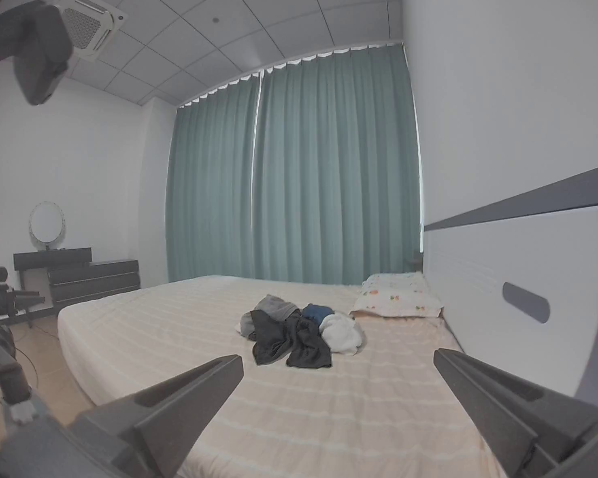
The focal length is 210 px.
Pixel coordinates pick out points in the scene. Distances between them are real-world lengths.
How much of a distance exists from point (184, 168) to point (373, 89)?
260.2 cm

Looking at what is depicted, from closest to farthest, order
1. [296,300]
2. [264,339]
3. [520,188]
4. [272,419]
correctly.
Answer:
[520,188]
[272,419]
[264,339]
[296,300]

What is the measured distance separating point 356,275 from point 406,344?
1.270 m

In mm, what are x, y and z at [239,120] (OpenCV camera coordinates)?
(-760, -1458, 2406)

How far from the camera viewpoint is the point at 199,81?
2.404 metres

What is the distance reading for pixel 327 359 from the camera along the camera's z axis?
0.572 meters

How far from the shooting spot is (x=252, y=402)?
0.408 meters

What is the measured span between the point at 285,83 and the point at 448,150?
2168 mm

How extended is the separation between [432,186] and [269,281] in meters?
1.461

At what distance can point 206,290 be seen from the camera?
1500mm

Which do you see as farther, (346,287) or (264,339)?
(346,287)

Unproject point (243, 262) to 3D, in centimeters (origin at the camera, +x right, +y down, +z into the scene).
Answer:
(-63.1, 26.5, 236.5)

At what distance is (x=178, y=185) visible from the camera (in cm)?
285.2

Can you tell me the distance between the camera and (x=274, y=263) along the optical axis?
7.260 ft

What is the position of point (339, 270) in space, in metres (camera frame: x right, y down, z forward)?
(0.382, 0.297, 1.930)

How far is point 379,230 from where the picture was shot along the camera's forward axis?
5.884 ft

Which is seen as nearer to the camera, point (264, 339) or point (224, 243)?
point (264, 339)

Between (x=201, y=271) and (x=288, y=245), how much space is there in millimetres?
1353

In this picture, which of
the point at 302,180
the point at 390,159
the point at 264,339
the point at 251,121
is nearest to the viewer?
the point at 264,339

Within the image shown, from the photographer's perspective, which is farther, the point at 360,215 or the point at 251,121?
the point at 251,121

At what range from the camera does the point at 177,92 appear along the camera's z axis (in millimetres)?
2563

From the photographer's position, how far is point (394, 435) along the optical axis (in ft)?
0.879

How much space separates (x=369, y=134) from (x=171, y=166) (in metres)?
2.842
